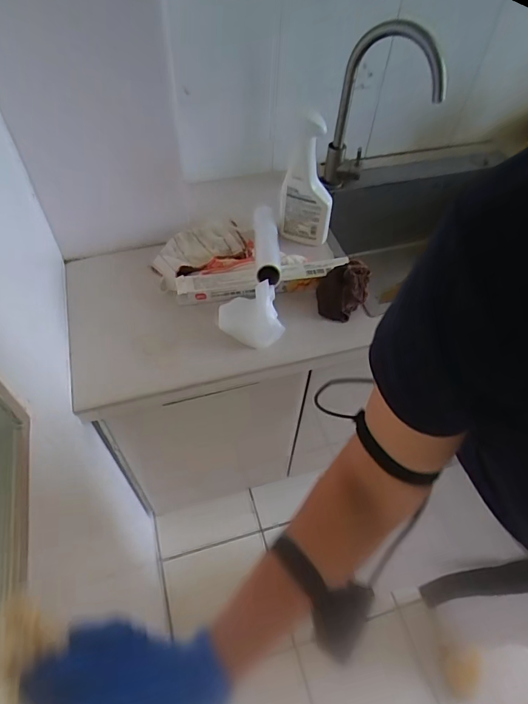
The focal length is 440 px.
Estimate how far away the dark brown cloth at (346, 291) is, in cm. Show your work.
Edge pixels: (345, 263), (345, 322)
Physical size ≈ 10.6 cm
Size in pixels = 322 − 263 = 59 px
Depth = focal length × physical size ÷ size in pixels = 440 × 10.6 ÷ 59 = 79.1 cm
